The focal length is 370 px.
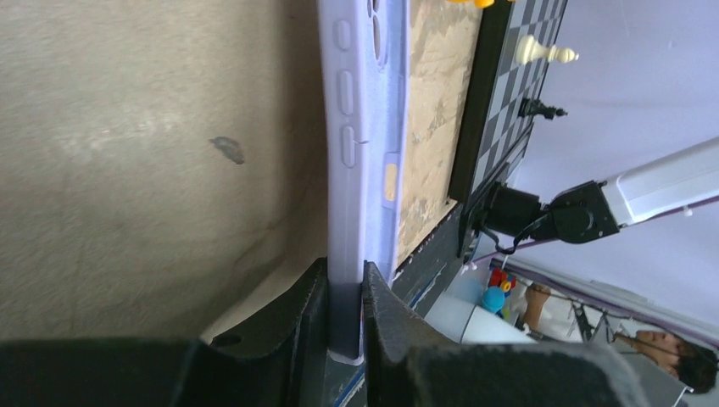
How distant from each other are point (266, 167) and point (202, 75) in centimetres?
3.9

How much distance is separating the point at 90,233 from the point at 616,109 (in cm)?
75.7

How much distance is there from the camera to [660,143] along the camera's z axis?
61.0 centimetres

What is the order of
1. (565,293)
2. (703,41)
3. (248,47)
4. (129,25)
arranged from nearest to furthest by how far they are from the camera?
(129,25) < (248,47) < (703,41) < (565,293)

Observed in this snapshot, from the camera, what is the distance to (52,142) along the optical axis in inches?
2.86

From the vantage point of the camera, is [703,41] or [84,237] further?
[703,41]

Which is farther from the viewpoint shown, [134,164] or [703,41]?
[703,41]

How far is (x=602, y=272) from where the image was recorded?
74.3cm

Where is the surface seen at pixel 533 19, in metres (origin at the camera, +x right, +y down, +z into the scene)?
(0.155, -0.173, 0.333)

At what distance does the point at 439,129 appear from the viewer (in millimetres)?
271

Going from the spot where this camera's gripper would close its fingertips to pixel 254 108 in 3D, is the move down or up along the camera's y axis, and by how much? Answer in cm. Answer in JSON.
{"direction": "up", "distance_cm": 5.5}

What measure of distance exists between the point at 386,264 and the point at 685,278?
2.458ft

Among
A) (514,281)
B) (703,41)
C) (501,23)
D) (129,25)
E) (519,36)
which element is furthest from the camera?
(514,281)

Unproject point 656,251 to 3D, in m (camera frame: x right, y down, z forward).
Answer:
(0.547, 0.084, 0.675)

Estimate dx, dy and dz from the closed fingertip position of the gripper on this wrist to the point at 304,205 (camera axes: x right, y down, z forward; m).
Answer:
(-0.018, -0.025, 0.006)

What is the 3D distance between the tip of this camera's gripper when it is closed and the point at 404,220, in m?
0.127

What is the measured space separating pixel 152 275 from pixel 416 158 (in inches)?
7.24

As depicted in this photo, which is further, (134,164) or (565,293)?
(565,293)

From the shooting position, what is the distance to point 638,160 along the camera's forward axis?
0.637m

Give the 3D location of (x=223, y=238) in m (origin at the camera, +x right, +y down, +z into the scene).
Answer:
(-0.047, 0.011, 0.121)

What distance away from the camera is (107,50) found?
0.075 m

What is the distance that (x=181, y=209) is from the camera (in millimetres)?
103

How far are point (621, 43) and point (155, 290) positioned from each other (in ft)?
2.424

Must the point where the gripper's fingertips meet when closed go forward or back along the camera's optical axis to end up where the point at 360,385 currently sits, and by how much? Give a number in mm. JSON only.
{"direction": "forward", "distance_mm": 123}

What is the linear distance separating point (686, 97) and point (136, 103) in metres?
0.759

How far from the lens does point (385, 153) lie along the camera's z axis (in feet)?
0.599

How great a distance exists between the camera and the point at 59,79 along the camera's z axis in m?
0.070
